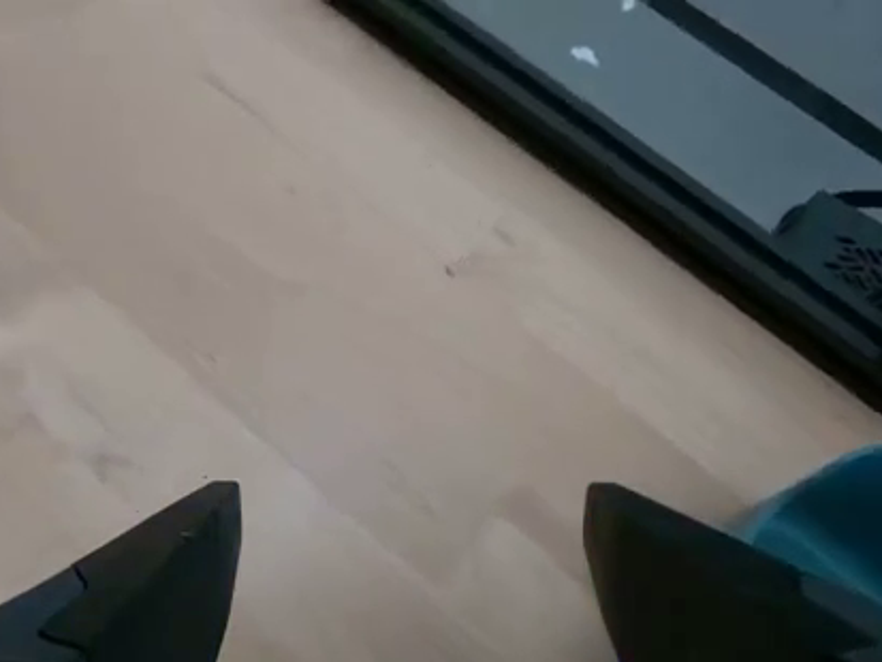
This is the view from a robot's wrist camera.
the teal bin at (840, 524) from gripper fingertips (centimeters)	18.9
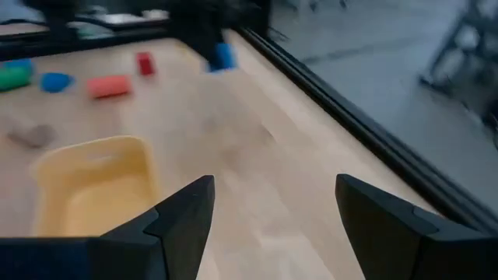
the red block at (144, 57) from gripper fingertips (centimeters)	42.3
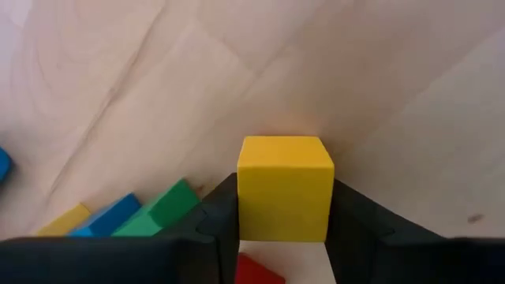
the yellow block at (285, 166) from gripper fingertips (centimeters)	3.3
